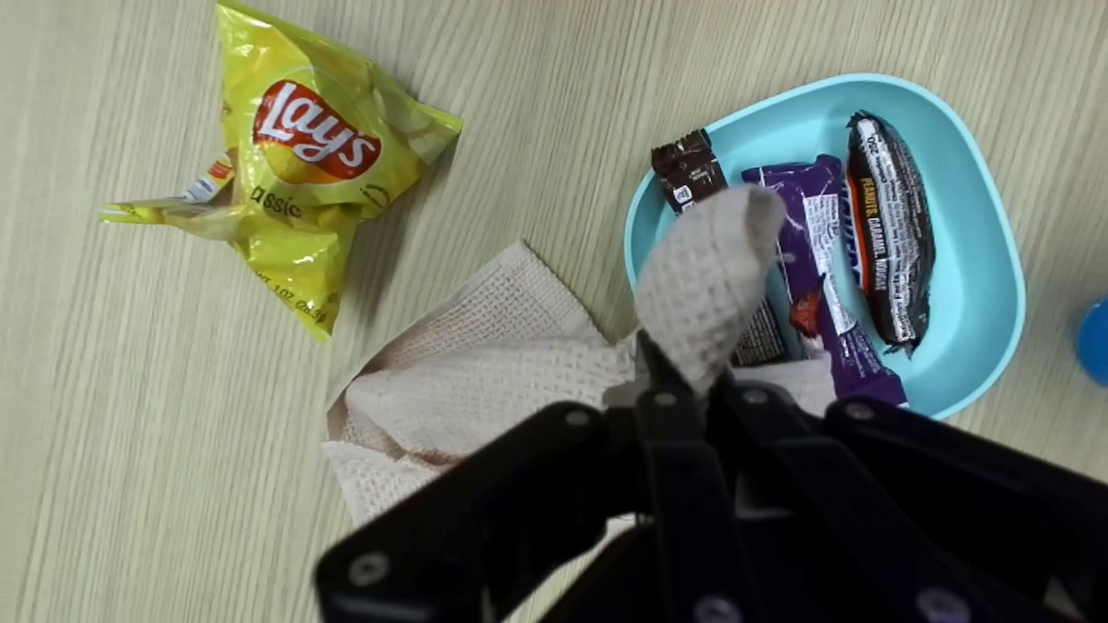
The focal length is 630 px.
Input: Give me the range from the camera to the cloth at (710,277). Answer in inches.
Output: Estimated at 5.8 inches.
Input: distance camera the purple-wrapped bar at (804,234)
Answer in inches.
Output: It's 12.8 inches away.
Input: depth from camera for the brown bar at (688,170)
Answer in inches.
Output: About 12.7 inches from the camera.
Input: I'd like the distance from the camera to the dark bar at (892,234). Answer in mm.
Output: It's 328 millimeters away.
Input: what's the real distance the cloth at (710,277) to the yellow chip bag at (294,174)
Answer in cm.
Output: Looks like 23.0 centimeters.
